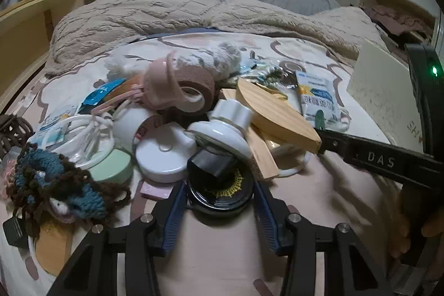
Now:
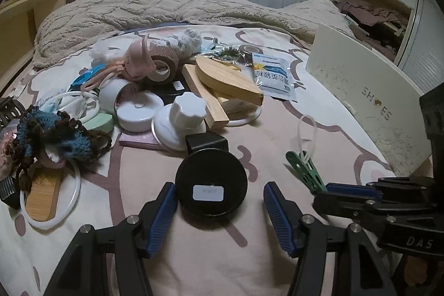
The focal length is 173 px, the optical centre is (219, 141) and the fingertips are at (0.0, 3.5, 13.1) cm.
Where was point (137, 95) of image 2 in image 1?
[162, 129]
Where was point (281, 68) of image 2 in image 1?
[327, 91]
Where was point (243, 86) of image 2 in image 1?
[299, 131]
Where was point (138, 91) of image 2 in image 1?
[163, 123]
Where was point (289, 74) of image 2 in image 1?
[334, 99]
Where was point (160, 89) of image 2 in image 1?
[192, 120]
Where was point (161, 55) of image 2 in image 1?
[192, 81]
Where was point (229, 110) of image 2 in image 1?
[276, 154]
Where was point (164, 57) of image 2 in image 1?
[197, 84]
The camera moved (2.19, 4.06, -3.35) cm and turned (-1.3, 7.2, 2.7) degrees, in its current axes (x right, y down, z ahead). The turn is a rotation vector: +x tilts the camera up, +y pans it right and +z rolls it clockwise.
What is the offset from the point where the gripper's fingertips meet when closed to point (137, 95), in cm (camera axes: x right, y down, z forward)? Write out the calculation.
In image 1: (162, 129)
Lens distortion: too large to triangulate
Depth: about 17.3 cm
Right of the camera: about -9.1 cm
Down from the camera: about -5.1 cm
From the fingertips = (right, down, depth) - fingertips = (-9.1, -5.1, 17.3) - (0.0, 3.5, 13.1) = (-9.1, -8.6, 4.2) cm
Would the fingertips close on that exact spot? no
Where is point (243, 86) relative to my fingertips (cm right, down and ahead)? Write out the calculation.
In image 1: (299, 131)
Lens distortion: small
Without the rotation = (299, 131) rotated by (1.3, -7.2, -2.7) degrees = (273, 125)
Parallax in y = 125 - 86 = 39 px
Pixels from centre = 125 - 141 = -16 px
Depth = (focal length * move down - pixels from centre * move ahead) / parallax = (173 * 4.06 - (-16) * (-3.35)) / 39 = (702.38 - 53.6) / 39 = 648.78 / 39 = 16.6 cm
Right of the camera: about 2.5 cm
Down from the camera: about -5.5 cm
From the fingertips = (right, down, depth) - fingertips = (2.5, -5.5, 16.6) - (0.0, 3.5, 13.1) = (2.5, -9.0, 3.5) cm
Would the fingertips close on that exact spot? no
